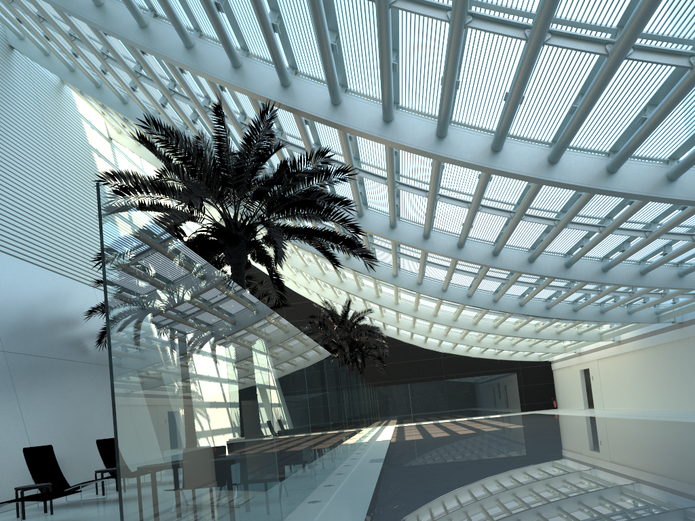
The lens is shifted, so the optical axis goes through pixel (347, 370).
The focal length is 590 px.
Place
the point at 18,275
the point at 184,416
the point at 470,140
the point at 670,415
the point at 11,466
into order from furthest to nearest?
1. the point at 670,415
2. the point at 18,275
3. the point at 11,466
4. the point at 470,140
5. the point at 184,416

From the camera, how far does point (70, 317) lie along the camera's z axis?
51.8 feet

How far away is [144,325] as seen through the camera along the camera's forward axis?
147 inches

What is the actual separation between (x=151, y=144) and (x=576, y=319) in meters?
16.4

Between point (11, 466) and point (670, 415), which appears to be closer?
point (11, 466)

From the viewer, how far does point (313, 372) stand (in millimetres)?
10951

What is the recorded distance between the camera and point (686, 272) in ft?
49.3

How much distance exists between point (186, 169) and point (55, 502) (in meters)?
7.15

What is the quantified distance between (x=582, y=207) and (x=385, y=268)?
37.1 feet

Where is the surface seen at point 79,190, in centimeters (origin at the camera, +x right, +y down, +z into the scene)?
(-864, -578, 1904)

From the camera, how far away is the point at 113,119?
2130 cm

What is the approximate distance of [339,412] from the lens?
14.8m

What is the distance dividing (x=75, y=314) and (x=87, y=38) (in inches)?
266

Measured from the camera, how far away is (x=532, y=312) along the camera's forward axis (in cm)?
2168

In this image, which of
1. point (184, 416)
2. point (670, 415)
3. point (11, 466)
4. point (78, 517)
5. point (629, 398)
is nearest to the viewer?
point (184, 416)

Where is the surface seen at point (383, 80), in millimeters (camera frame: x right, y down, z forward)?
(543, -4339, 8845)

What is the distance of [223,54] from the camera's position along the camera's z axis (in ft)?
34.4

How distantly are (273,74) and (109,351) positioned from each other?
8737 millimetres

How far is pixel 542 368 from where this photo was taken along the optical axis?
3986 centimetres

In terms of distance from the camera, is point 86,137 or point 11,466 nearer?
point 11,466

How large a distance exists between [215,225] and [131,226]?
276 inches

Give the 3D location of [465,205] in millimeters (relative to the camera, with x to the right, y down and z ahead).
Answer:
(2621, -3646, 13095)

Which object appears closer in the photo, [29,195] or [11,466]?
[11,466]
